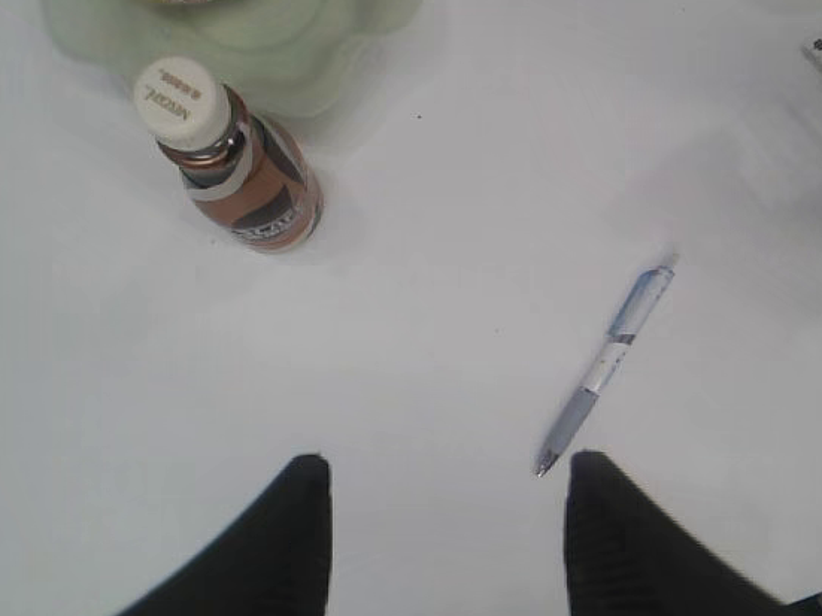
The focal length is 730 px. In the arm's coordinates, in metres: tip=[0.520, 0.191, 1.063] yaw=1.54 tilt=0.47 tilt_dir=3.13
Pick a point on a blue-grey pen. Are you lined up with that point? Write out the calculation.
Blue-grey pen: pixel (654, 281)
Spot straight below the gripper: (447, 423)
Gap right in the picture ≈ 0.117 m
Gap up in the picture ≈ 0.083 m
Picture right, in the arm's axes = (cos(yaw), sin(yaw)) = (cos(1.54), sin(1.54)) = (0.031, 1.000)
Picture up, in the arm's axes = (-sin(yaw), cos(yaw)) = (-1.000, 0.031)
Move = gap right × picture right + gap up × picture up = 0.117 × (0.031, 1.000) + 0.083 × (-1.000, 0.031) = (-0.079, 0.120) m
Goal = tip + move = (0.520, 0.191) + (-0.079, 0.120) = (0.441, 0.311) m
Distance to move = √((-0.079)² + 0.120²) = 0.144 m
Lined up (within 0.02 m)? 0.144 ≥ 0.02, so no
